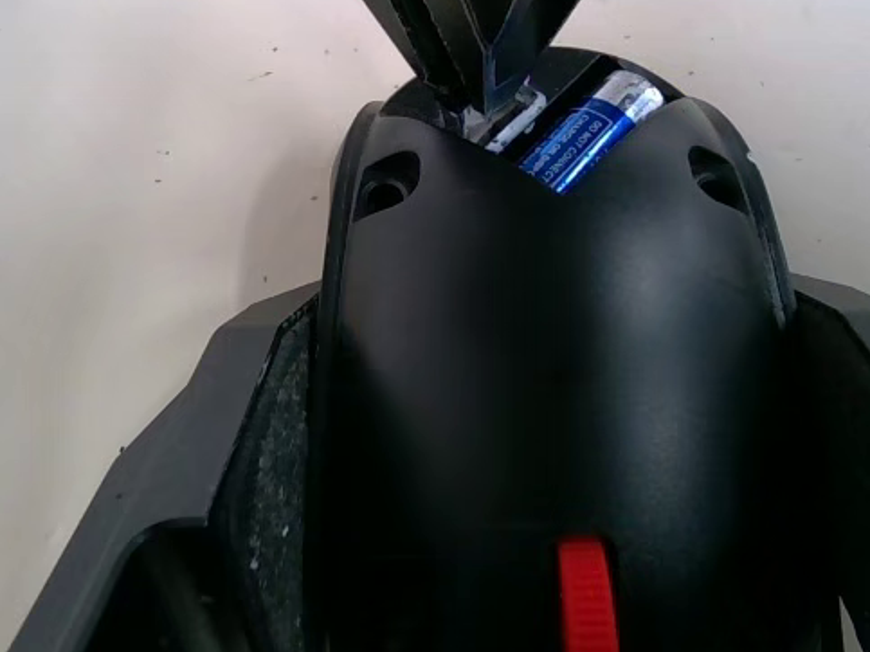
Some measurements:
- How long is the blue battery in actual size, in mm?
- 21 mm
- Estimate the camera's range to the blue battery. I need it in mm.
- 99 mm
